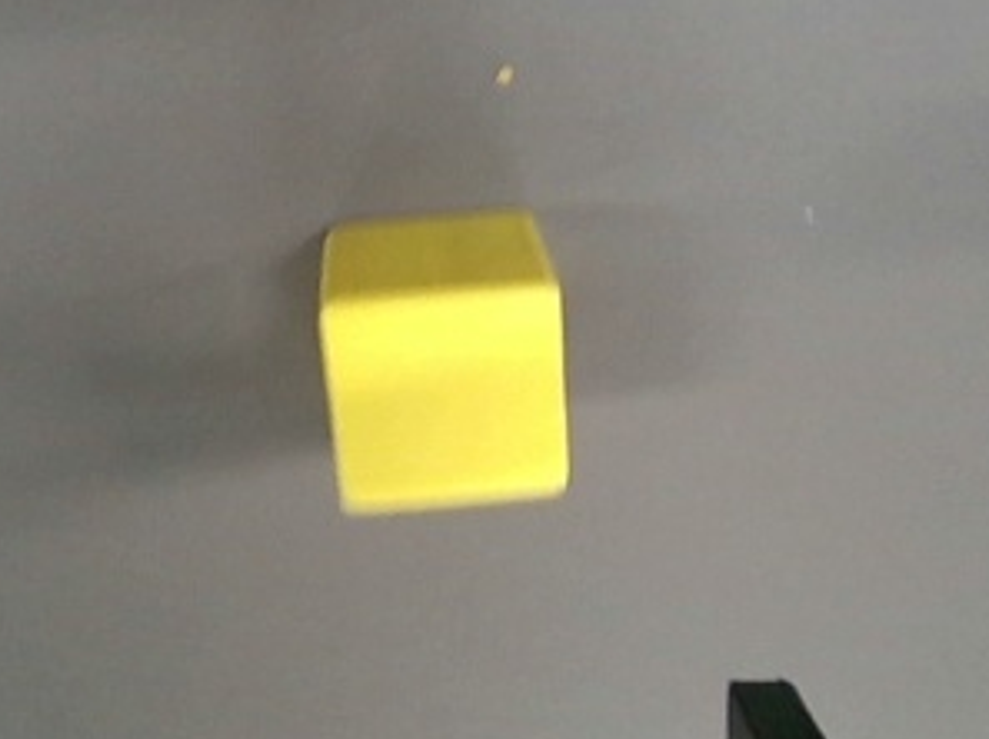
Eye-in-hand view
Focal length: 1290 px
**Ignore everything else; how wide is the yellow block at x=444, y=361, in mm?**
49 mm

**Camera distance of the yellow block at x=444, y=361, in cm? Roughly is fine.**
26 cm

